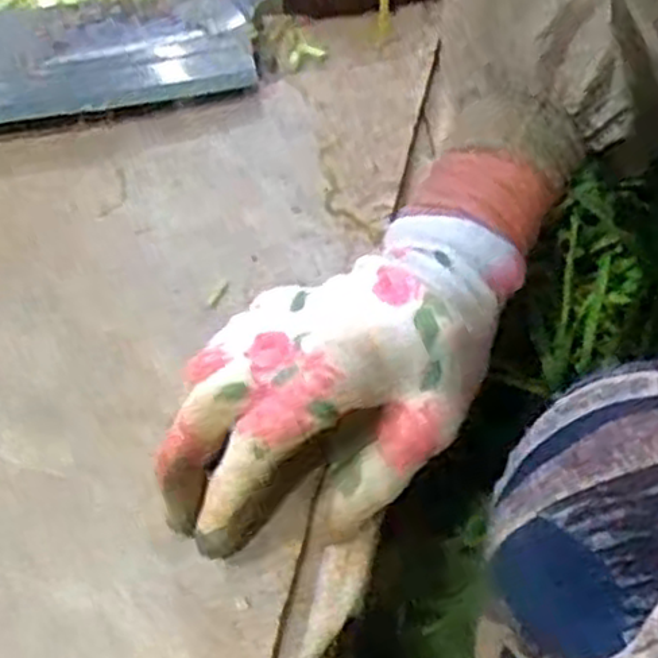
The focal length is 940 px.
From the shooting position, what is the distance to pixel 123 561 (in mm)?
350

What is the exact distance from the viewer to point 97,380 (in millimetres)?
398

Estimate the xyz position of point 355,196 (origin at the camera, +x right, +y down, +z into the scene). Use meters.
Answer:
(0.013, -0.065, 0.459)

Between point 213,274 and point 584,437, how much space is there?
214 mm

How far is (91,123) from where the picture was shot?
1.606ft

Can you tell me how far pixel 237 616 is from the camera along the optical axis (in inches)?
13.19

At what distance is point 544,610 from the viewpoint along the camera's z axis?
11.00 inches

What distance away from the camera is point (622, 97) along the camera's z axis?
37.1 cm

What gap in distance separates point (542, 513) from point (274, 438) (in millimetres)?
100

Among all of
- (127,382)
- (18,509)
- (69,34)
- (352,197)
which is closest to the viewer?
(18,509)

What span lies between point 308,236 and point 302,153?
0.176 feet

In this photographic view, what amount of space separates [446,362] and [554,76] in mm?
122

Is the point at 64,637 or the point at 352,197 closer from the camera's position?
the point at 64,637

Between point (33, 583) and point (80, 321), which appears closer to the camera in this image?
point (33, 583)

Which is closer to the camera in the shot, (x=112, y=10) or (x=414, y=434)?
(x=414, y=434)

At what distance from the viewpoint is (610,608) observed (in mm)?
260

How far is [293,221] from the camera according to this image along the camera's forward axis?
0.453 metres

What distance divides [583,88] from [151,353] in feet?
0.690

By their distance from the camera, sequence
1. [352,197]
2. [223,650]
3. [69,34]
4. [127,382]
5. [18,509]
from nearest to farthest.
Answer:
[223,650] → [18,509] → [127,382] → [352,197] → [69,34]

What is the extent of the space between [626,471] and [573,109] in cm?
17.0

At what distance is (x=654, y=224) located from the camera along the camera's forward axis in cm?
51.5

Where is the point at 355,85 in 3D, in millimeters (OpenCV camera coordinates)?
(14, -132, 507)

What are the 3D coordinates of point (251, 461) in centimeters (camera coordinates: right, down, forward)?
(-2.7, 4.6, 32.7)
